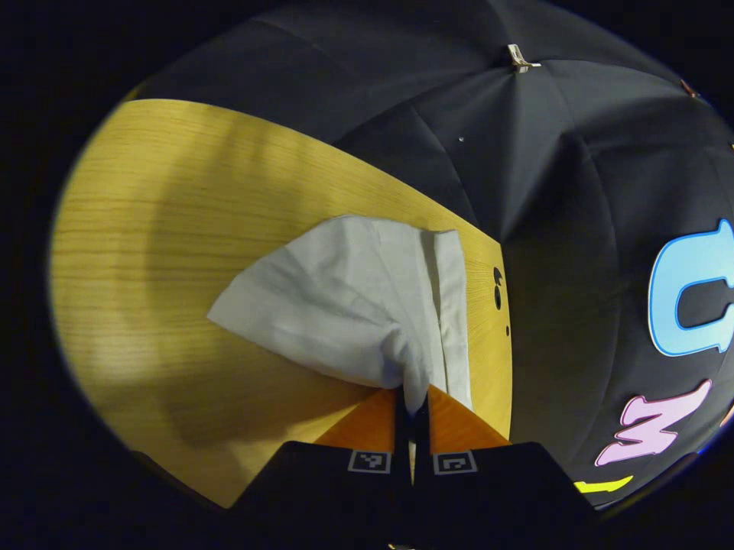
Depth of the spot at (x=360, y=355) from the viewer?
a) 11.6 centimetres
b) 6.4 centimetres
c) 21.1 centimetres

a

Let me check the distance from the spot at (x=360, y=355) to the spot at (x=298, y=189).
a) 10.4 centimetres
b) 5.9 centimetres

a

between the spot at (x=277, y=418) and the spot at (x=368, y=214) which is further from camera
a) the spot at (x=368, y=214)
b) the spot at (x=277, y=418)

a

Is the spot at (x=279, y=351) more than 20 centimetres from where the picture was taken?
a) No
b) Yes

a

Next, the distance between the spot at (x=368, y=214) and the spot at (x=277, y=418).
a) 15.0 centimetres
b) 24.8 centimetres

a

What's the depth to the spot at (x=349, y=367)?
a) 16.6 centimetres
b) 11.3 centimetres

b

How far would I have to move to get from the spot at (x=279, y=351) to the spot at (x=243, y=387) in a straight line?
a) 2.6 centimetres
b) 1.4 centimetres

a

